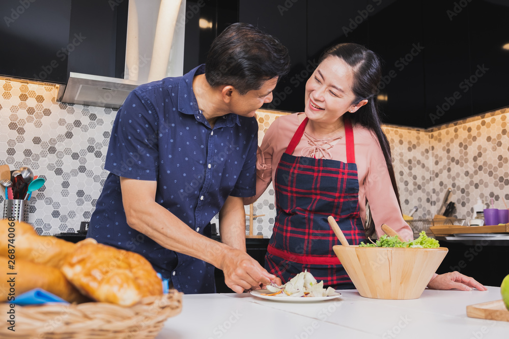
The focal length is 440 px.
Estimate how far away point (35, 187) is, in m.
2.539
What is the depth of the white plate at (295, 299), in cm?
93.2
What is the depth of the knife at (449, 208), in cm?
357.2
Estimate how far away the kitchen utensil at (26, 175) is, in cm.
252.9
